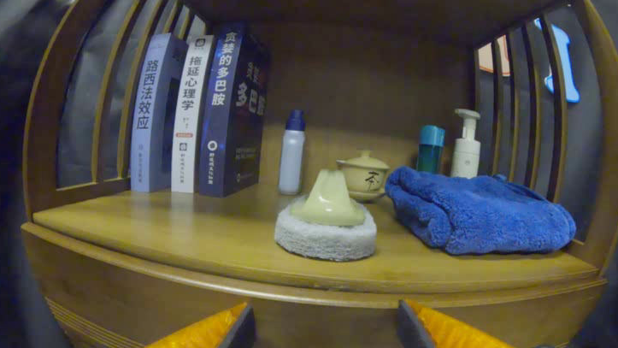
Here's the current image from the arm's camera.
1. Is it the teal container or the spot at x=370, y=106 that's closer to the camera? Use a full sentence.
In this photo, of the teal container and the spot at x=370, y=106, the one closer to the camera is the teal container.
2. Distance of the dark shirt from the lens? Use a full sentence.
I can't tell, because I don't see any dark shirt.
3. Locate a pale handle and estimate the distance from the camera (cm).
x=329, y=203, 19.1 cm
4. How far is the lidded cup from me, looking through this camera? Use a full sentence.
The camera sees the lidded cup at a depth of 37.7 cm.
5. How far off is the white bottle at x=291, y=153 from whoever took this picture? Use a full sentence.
The depth of the white bottle at x=291, y=153 is 39.5 cm.
